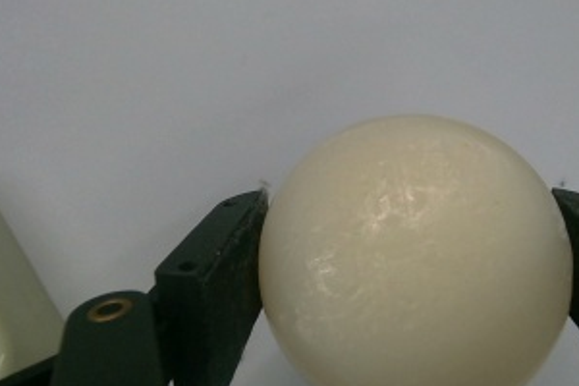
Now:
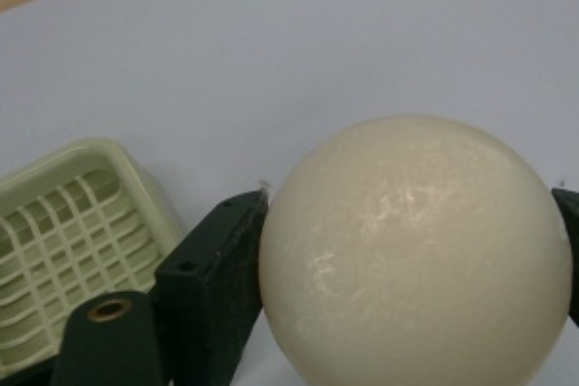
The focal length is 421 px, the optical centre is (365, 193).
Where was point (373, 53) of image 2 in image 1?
[251, 27]
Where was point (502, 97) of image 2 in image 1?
[394, 66]
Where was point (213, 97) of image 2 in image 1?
[63, 92]
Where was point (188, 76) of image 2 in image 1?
[35, 69]
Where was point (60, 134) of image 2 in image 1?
out of view
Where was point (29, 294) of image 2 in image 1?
out of view
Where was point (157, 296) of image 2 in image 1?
on the gripper
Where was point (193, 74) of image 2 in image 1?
[42, 66]
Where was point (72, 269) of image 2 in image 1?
out of view
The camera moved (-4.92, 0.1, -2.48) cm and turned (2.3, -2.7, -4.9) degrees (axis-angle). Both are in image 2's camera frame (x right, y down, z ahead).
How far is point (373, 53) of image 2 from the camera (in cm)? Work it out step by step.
Same point in image 1: (251, 27)
Lens distortion: small
With the camera's turn undone = (251, 27) rotated by (-2.3, 2.7, 4.9) degrees = (287, 40)
Parallax in x = 287 - 373 = -86 px
Pixels from centre = 287 - 365 = -78 px
Depth = (focal length * move right - pixels from centre * move ahead) / parallax = (421 * (-4.92) - (-78) * (-2.48)) / (-86) = (-2071.32 - 193.44) / (-86) = -2264.76 / (-86) = 26.3 cm
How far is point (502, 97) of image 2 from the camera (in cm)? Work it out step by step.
Same point in image 1: (394, 66)
Lens distortion: small
With the camera's turn undone = (394, 66) rotated by (-2.3, 2.7, 4.9) degrees = (424, 87)
Parallax in x = 424 - 502 = -78 px
Pixels from centre = 424 - 365 = 59 px
Depth = (focal length * move right - pixels from centre * move ahead) / parallax = (421 * (-4.92) - 59 * (-2.48)) / (-78) = (-2071.32 - (-146.32)) / (-78) = -1925 / (-78) = 24.7 cm
